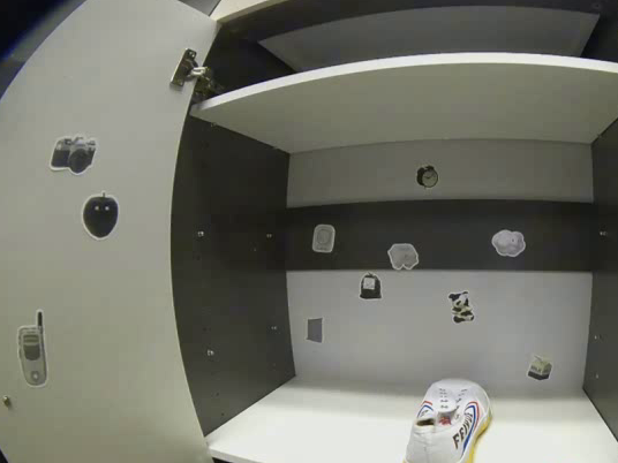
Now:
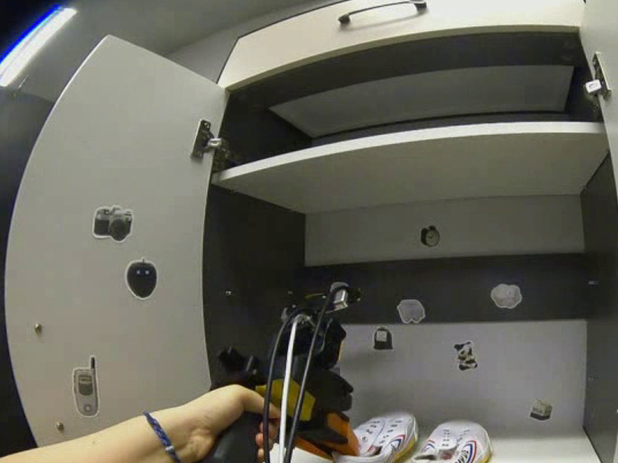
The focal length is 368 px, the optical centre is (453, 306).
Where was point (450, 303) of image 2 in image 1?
[446, 249]
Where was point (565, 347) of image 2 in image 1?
[568, 301]
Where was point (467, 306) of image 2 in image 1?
[465, 253]
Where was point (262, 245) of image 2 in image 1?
[240, 184]
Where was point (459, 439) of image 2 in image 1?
[458, 400]
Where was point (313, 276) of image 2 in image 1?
[295, 218]
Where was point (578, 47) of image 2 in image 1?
out of view
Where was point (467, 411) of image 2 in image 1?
[461, 368]
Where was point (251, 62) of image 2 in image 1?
out of view
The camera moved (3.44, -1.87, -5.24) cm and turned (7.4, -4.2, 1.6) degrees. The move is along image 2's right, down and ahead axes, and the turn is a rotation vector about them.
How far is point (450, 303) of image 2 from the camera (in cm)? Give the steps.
Match in image 1: (446, 249)
Lens distortion: too large to triangulate
Estimated depth ≈ 61.7 cm
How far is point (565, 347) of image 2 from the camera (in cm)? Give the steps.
Match in image 1: (568, 301)
Lens distortion: too large to triangulate
Estimated depth ≈ 58.8 cm
